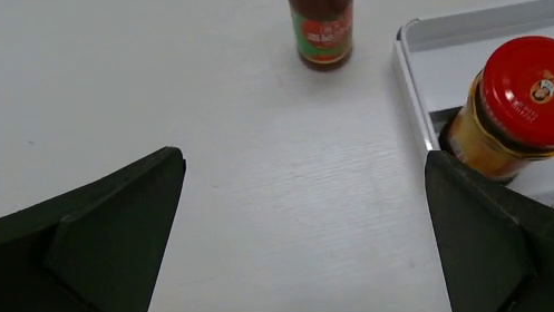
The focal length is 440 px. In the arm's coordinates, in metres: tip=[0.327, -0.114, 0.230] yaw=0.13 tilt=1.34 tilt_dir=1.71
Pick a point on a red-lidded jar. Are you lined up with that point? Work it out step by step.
Red-lidded jar: at (531, 111)
Going straight down, the gripper lands at: (319, 252)
Gap right in the image: about 0.117 m
Gap up in the image: about 0.050 m
Image right, in the arm's axes = (cos(yaw), sin(yaw)) = (cos(0.13), sin(0.13)) = (0.992, 0.130)
Image up, in the arm's axes = (-sin(yaw), cos(yaw)) = (-0.130, 0.992)
Move = gap right * image right + gap up * image up = 0.117 * (0.992, 0.130) + 0.050 * (-0.130, 0.992) = (0.110, 0.065) m
Goal = tip + move = (0.327, -0.114) + (0.110, 0.065) = (0.437, -0.049) m
Distance to move = sqrt(0.110^2 + 0.065^2) = 0.128 m
Lined up (within 0.02 m)? 0.128 >= 0.02, so no
